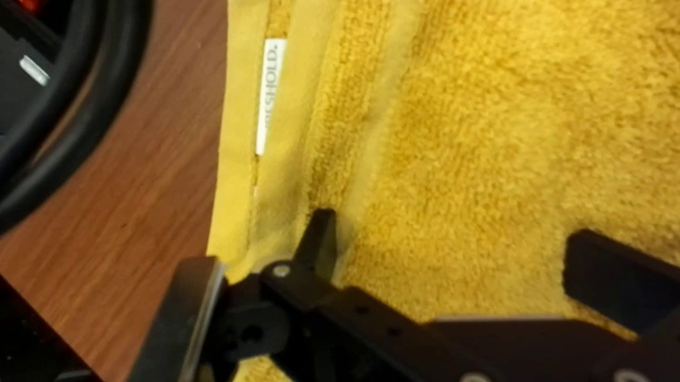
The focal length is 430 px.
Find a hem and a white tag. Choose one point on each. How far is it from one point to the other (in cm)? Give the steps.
Hem: at (237, 108), depth ~ 17.2 cm
White tag: at (270, 95), depth ~ 16.7 cm
Difference in the image plane ~ 1.5 cm
Depth difference = 17.2 - 16.7 = 0.5 cm
Straight-line distance = sqrt(difference in the image plane**2 + depth difference**2) = sqrt(1.5**2 + 0.5**2) = 1.6 cm
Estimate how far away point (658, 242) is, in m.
0.136
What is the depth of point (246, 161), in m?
0.172
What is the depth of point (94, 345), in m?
0.215
